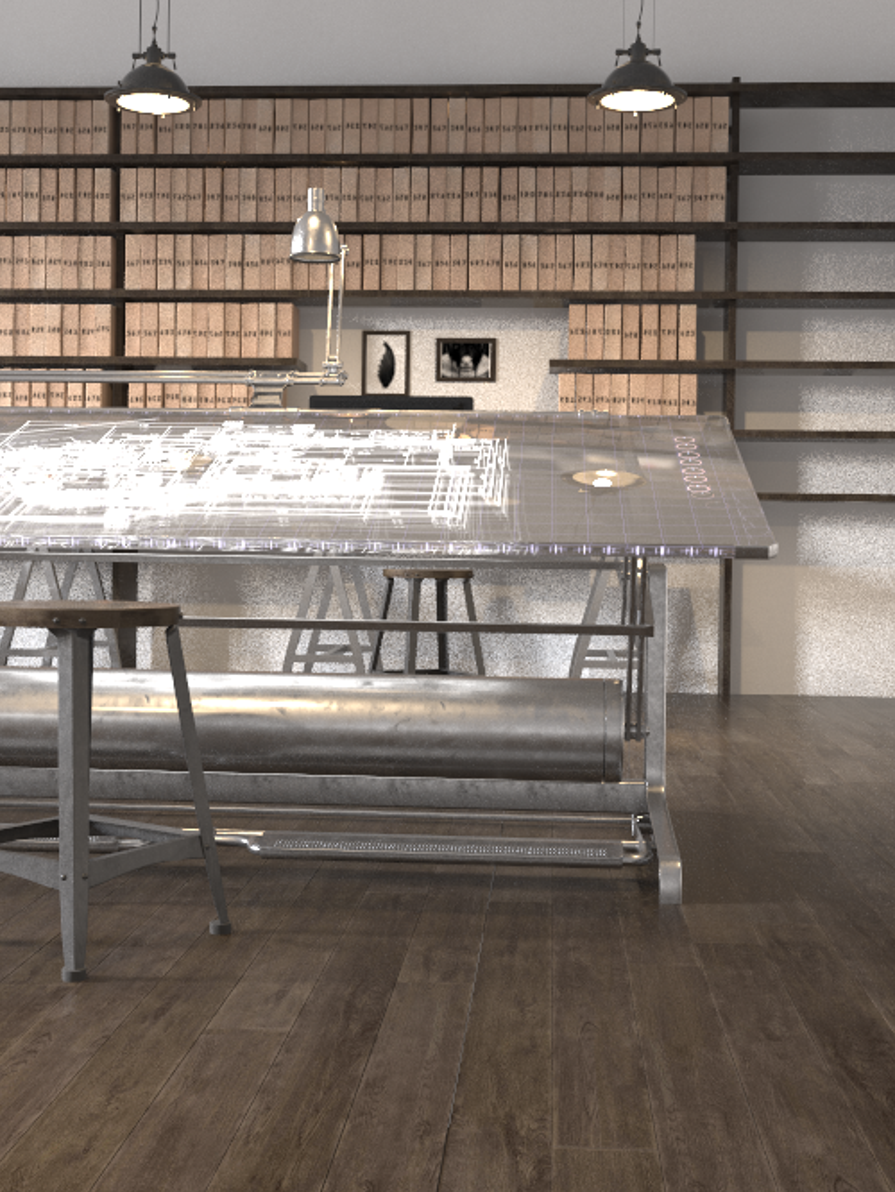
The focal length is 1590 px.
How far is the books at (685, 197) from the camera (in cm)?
636.6
